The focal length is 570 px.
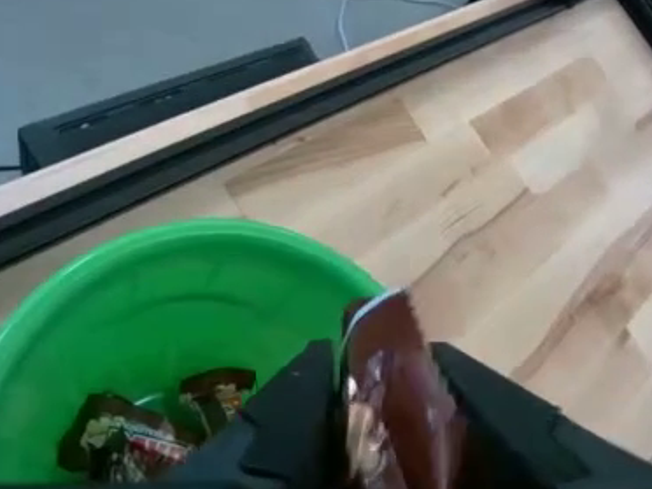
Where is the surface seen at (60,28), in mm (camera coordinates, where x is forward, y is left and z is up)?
(1294, 598, 485)

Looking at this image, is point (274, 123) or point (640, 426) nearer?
point (274, 123)

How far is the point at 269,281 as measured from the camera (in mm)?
228

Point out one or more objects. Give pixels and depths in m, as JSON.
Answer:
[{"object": "dark brown candy", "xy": [391, 423], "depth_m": 0.082}]

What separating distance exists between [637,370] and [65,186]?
0.450 meters

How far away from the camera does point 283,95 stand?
1.282ft

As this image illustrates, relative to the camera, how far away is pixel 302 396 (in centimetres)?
7.9

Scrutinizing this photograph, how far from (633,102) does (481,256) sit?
0.311 m

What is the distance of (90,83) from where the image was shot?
1.274 m

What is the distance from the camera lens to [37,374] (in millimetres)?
182

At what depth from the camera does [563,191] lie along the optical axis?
0.502m

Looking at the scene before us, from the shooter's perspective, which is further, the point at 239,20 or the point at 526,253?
the point at 239,20

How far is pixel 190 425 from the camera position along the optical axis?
281 millimetres

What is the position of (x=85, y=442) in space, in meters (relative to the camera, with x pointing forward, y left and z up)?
(0.250, 0.108, -0.089)

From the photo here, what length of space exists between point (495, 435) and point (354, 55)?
408 millimetres

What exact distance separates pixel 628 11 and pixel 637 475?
29.26 inches

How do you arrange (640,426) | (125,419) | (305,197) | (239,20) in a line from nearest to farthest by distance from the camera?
(125,419) < (305,197) < (640,426) < (239,20)

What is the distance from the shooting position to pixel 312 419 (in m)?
0.072
